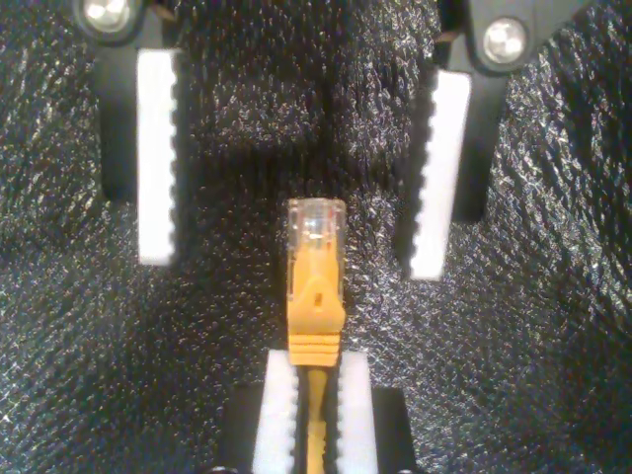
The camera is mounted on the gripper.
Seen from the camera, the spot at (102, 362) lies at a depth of 36.9 centimeters.
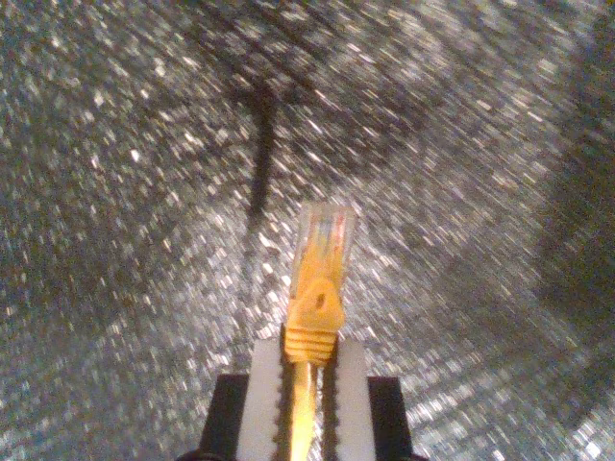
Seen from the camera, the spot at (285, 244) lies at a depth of 21.4 centimeters.
